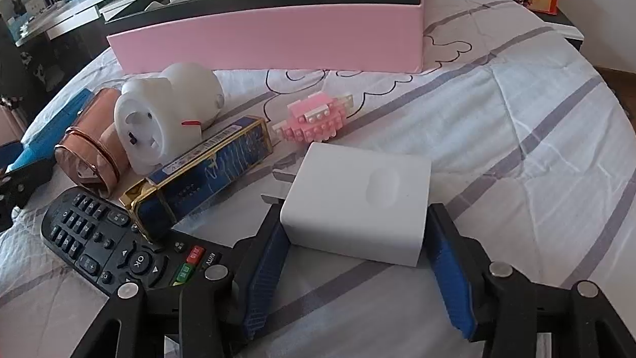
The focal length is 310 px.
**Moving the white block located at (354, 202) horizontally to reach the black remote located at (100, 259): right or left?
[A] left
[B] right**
A

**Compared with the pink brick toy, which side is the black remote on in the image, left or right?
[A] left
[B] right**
A

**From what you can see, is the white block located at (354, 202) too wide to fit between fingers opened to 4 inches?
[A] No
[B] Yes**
A

